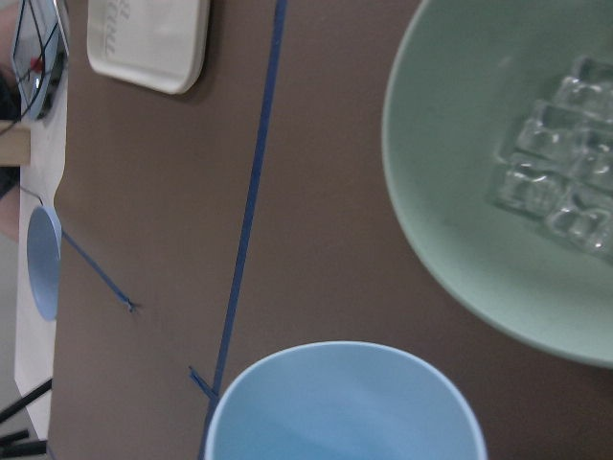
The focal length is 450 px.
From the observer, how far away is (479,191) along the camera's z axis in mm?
180

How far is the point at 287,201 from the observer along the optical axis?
293 mm

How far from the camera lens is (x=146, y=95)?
422mm

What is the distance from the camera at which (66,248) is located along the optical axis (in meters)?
0.62

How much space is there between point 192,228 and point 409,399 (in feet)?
0.86

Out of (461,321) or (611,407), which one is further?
(461,321)

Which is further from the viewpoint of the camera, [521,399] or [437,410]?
[521,399]

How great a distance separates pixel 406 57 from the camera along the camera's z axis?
6.20 inches

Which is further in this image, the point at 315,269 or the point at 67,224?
the point at 67,224

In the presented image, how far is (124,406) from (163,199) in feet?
0.85

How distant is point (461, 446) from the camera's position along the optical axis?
14.3cm

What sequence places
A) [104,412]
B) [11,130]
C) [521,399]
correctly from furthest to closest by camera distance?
[11,130], [104,412], [521,399]

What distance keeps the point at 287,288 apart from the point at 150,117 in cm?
23.3

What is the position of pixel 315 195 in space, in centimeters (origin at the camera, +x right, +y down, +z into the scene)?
(0.5, -2.3, 27.4)

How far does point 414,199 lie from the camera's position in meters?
0.17

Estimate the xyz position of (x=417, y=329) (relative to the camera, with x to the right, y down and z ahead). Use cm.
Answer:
(5.6, 5.0, 22.9)

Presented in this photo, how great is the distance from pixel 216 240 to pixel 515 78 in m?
0.25

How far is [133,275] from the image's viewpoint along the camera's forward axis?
1.542 ft

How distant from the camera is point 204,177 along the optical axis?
362 millimetres

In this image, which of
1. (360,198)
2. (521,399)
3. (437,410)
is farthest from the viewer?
(360,198)

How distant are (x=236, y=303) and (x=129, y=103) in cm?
24.6

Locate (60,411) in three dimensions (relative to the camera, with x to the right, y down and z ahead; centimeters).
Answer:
(-38.4, 27.9, 69.2)

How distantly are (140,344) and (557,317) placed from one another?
0.42 meters
